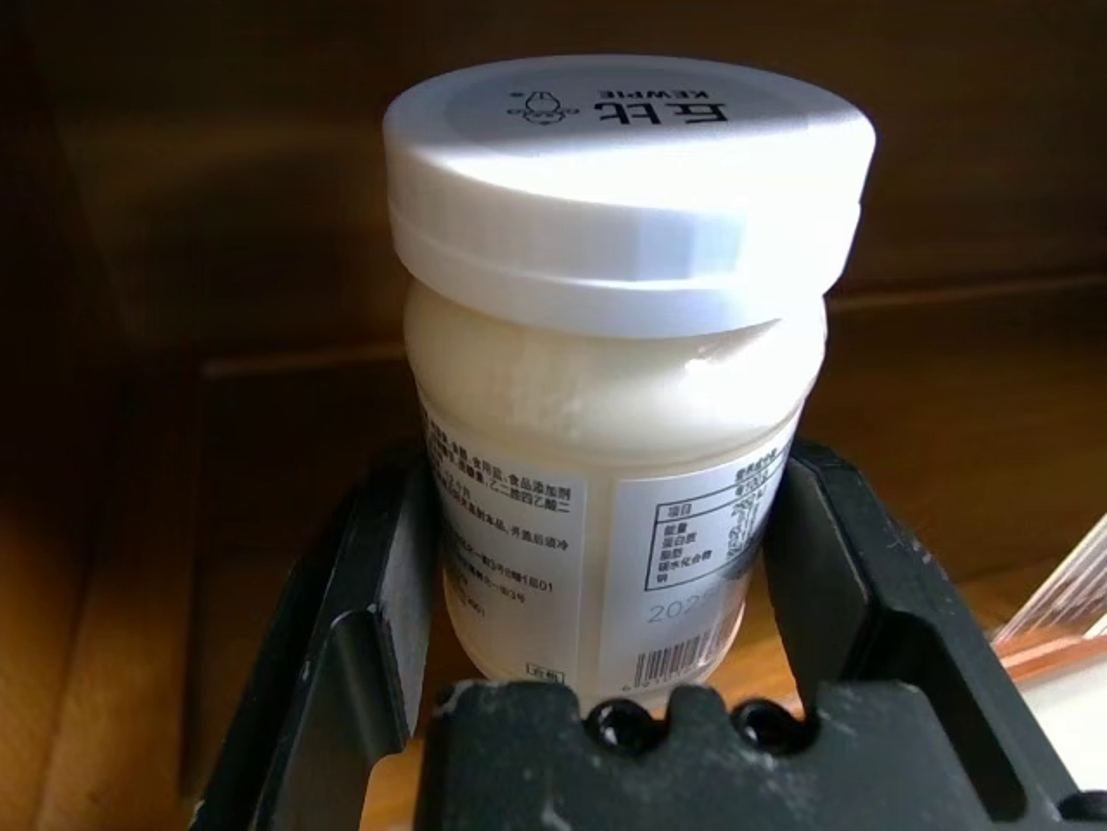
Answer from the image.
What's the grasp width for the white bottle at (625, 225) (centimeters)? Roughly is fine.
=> Around 5cm.
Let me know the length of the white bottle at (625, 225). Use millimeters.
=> Around 91mm.
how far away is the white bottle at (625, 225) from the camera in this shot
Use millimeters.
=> Around 58mm.
